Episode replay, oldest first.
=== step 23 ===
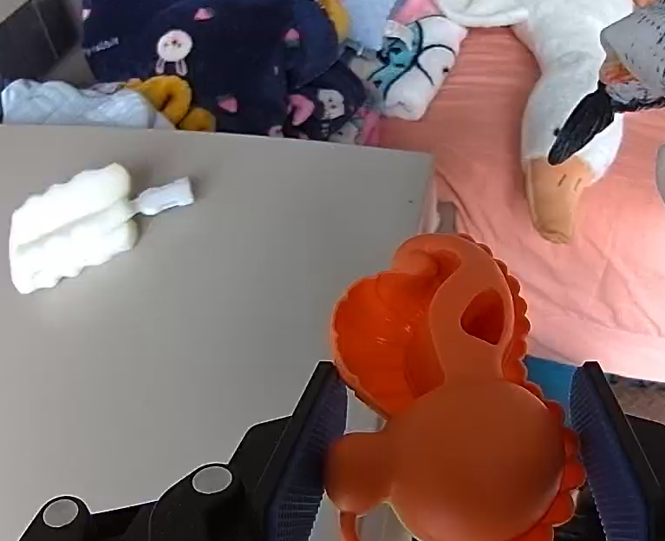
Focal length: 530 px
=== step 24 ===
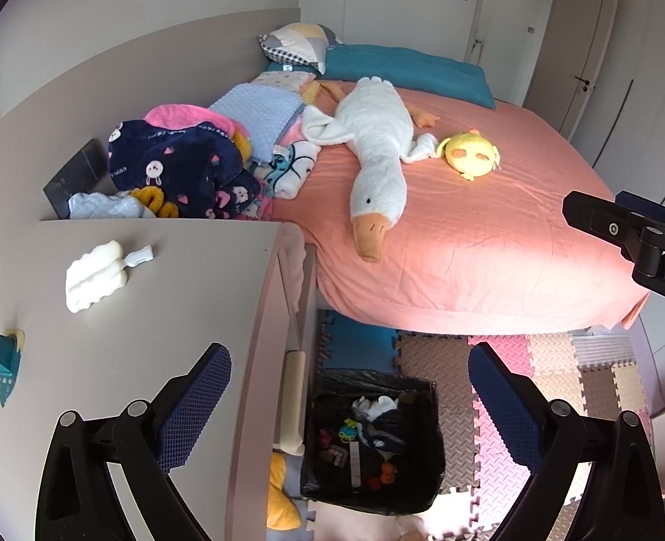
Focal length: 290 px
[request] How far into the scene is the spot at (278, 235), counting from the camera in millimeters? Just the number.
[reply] 296
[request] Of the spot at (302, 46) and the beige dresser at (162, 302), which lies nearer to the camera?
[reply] beige dresser at (162, 302)
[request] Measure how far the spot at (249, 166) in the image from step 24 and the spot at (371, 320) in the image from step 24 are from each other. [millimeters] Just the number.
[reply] 591
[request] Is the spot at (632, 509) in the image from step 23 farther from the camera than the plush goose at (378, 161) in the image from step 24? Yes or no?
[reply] no
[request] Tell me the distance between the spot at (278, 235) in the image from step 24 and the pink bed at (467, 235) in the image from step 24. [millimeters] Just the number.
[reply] 587
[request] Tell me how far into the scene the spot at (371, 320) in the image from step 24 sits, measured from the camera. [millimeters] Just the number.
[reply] 923
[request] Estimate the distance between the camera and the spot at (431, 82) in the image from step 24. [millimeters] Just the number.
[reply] 1369
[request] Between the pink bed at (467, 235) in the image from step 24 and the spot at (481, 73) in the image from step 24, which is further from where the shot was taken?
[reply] spot at (481, 73) in the image from step 24
